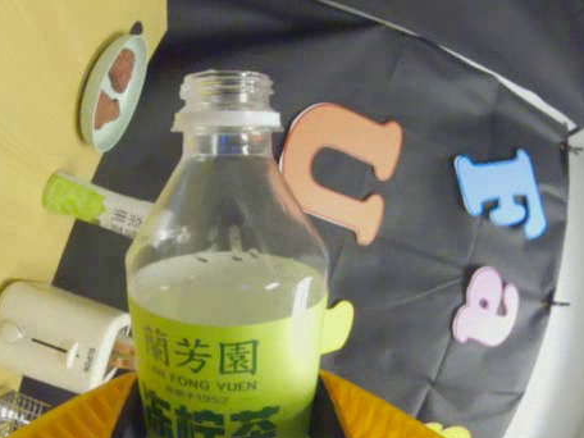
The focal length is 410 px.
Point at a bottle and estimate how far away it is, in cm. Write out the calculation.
Position in the image: (224, 260)
Opposite edges: (129, 306), (325, 306)
Span in pixels = 325 - 129 = 196 px
Actual span ≈ 6.0 cm
Distance from the camera = focal length * actual span / span in pixels = 410 * 6.0 / 196 = 12.6 cm
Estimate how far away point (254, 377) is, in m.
0.113
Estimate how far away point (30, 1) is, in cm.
37.9
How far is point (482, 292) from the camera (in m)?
0.941
